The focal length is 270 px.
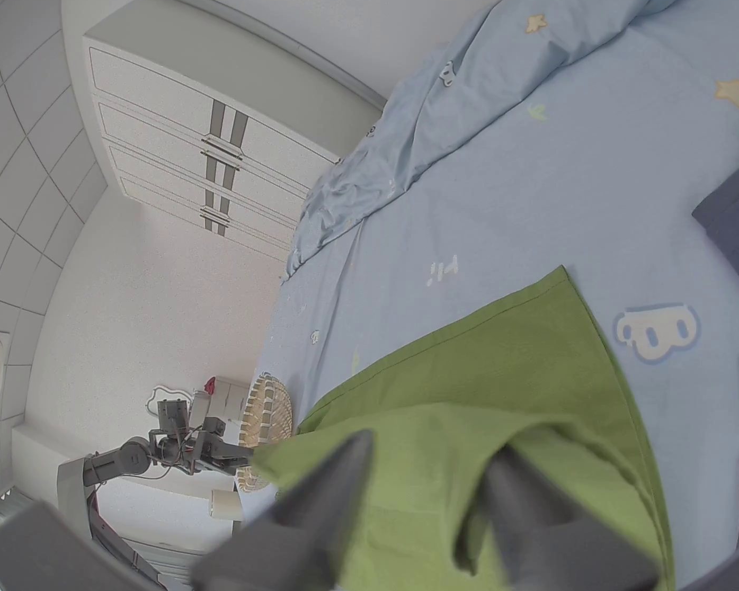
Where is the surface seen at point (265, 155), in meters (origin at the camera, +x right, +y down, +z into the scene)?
(-0.549, -0.703, 1.291)

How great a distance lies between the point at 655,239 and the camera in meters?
0.120

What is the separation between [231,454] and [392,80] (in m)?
1.673

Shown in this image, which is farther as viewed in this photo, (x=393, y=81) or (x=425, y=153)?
(x=393, y=81)

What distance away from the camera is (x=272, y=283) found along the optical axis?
276.3 cm

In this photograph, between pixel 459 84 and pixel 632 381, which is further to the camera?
pixel 459 84

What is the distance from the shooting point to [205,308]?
273.8cm

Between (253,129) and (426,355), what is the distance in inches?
53.07

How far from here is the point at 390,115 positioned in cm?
59.3

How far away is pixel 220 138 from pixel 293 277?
848 mm

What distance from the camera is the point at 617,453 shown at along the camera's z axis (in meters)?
0.101

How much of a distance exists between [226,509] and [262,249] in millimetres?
2770

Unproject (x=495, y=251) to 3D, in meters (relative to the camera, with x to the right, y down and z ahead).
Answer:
(0.124, -0.044, 0.251)

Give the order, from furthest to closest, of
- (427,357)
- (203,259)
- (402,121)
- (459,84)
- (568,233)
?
(203,259), (402,121), (459,84), (427,357), (568,233)

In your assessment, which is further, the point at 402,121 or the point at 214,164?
the point at 214,164

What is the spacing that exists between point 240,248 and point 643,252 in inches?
109.16

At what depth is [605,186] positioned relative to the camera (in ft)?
0.532

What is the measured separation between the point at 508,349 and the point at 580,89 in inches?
11.97

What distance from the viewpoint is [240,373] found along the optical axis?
316.3cm

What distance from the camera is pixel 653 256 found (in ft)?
0.390

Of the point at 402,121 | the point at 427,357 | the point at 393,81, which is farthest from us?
the point at 393,81

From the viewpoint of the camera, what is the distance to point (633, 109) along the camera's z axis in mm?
143

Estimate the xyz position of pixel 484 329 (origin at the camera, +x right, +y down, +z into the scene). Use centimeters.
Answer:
(9.8, 3.0, 22.2)
